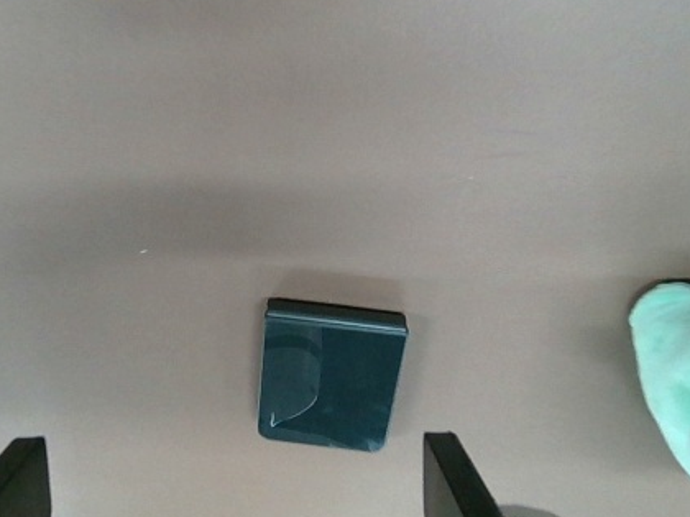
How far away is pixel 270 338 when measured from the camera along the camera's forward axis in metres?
0.323

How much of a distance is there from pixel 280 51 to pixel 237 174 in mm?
61

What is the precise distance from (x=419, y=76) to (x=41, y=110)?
6.80 inches

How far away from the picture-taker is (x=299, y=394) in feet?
1.116

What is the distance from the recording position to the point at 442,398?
356mm

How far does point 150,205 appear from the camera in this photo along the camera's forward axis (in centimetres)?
30.2

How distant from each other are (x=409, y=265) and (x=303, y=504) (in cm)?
17.7

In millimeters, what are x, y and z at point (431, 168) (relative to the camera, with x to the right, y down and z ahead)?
(39, -41, 292)

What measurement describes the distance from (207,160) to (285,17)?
0.244 ft

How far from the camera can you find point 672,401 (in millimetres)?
283

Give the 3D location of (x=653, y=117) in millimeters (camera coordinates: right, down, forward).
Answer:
(130, -60, 280)

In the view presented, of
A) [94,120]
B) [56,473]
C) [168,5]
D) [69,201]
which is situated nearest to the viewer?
[168,5]

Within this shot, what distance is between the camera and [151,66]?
10.60 inches

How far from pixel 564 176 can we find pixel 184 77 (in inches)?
6.89

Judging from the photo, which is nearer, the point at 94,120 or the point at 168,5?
the point at 168,5

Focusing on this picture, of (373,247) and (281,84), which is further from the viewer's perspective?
(373,247)

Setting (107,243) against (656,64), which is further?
(107,243)

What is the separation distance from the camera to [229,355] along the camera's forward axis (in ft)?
1.131

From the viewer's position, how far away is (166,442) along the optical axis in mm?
376

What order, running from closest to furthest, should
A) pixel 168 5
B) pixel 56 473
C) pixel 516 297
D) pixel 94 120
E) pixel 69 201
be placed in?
pixel 168 5, pixel 94 120, pixel 69 201, pixel 516 297, pixel 56 473

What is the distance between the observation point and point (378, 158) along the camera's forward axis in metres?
0.290

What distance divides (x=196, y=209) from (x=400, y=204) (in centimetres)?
9.7

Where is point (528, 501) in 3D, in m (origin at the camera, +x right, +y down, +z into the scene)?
(0.105, 0.141, 0.391)
